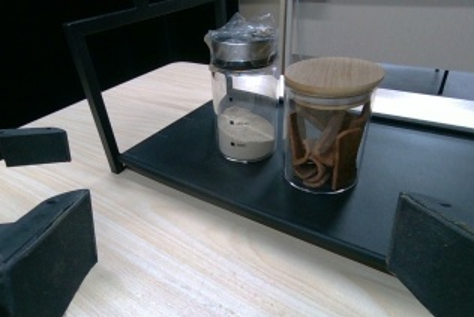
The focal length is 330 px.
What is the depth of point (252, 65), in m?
0.252
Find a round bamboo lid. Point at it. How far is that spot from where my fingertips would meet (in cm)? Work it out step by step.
Where the fingertips would meet: pixel (235, 199), depth ≈ 11.2 cm
Round bamboo lid: pixel (318, 77), depth ≈ 22.5 cm
Forward = object depth - fingertip depth = 22.5 - 11.2 = 11.3 cm
Right of the fingertips ≈ 6.7 cm
Down from the fingertips ≈ -7.8 cm
Straight-line distance = √(forward² + right² + down²) = √(11.3² + 6.7² + (-7.8)²) = 15.3 cm
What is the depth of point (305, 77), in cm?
22.8
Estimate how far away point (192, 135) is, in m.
0.354
